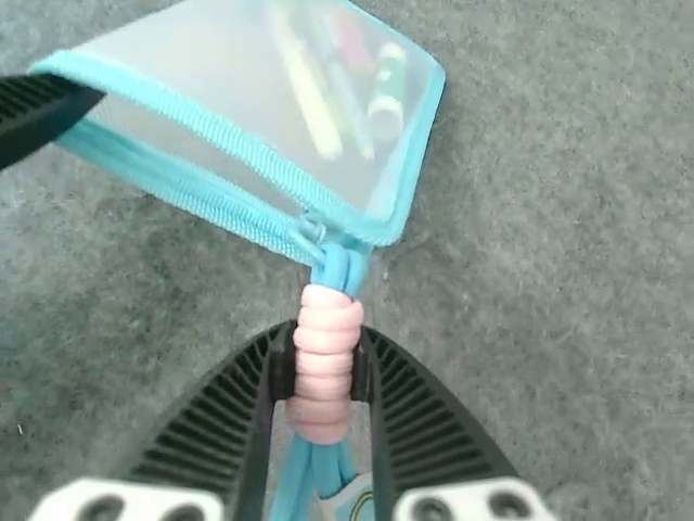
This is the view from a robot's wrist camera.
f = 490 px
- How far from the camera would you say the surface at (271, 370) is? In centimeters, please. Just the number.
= 11
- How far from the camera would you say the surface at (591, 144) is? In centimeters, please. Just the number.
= 32
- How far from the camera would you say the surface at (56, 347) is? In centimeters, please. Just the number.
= 26
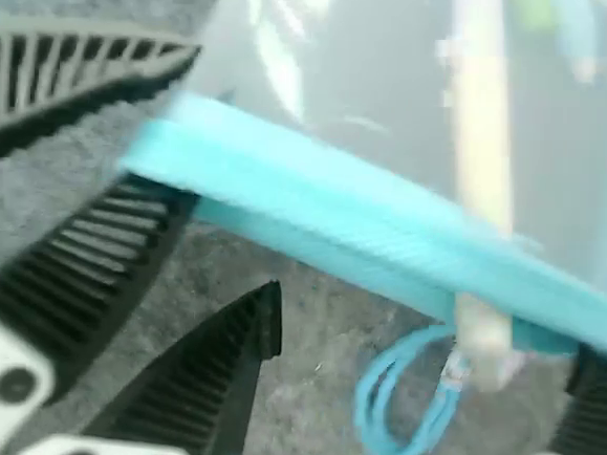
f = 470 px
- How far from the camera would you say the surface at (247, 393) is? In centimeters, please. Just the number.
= 10
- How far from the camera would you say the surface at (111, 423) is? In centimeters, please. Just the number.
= 8
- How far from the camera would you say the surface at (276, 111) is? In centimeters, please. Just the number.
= 17
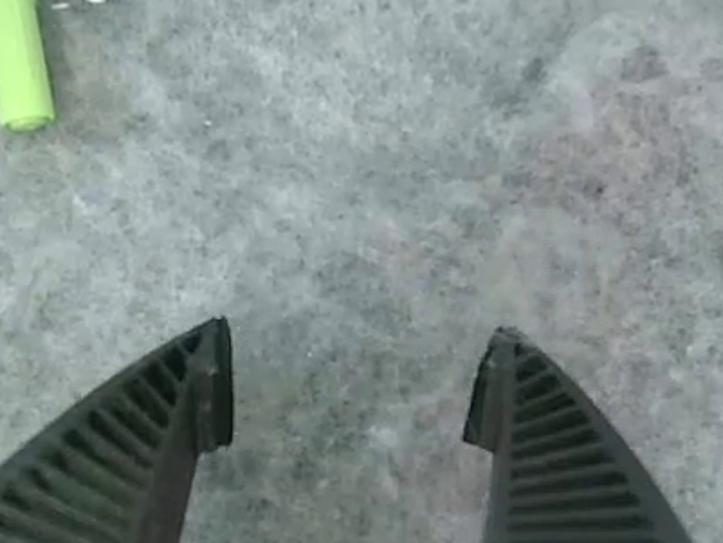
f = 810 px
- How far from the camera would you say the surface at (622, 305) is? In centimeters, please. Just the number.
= 16
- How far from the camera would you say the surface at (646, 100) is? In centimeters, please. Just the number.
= 16
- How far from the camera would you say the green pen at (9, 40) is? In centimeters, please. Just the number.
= 13
